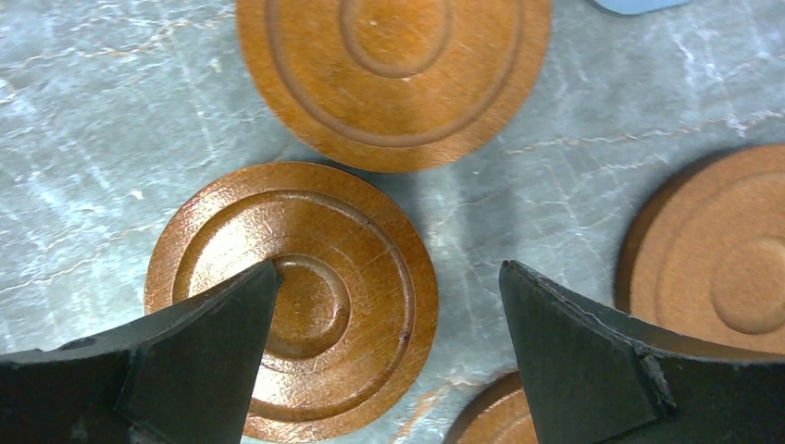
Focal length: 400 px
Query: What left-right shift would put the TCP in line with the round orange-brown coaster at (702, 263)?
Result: Right 0.123m
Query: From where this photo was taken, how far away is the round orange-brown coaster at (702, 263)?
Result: About 0.155m
